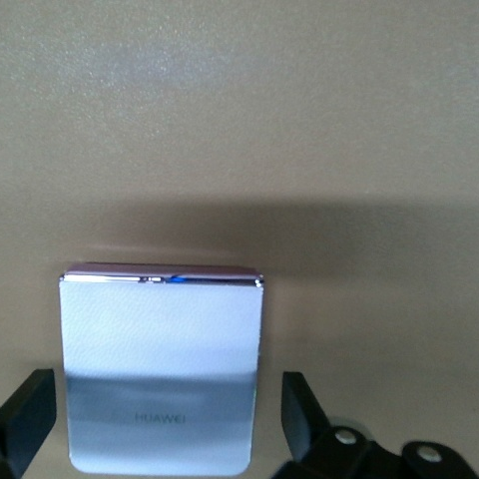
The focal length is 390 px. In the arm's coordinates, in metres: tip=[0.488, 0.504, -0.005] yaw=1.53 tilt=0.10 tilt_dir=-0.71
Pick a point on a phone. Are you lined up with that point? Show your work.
Phone: pixel (161, 339)
Going straight down, the gripper lands at: (172, 381)
Gap right in the picture ≈ -0.001 m
Gap up in the picture ≈ 0.029 m
Picture right, in the arm's axes = (cos(yaw), sin(yaw)) = (cos(1.53), sin(1.53)) = (0.041, 0.999)
Picture up, in the arm's axes = (-sin(yaw), cos(yaw)) = (-0.999, 0.041)
Move = gap right · picture right + gap up · picture up = -0.001 · (0.041, 0.999) + 0.029 · (-0.999, 0.041) = (-0.029, 0.000) m
Goal = tip + move = (0.488, 0.504) + (-0.029, 0.000) = (0.459, 0.504) m
Distance to move = √((-0.029)² + 0.000²) = 0.029 m
Lined up (within 0.02 m)? 0.029 ≥ 0.02, so no
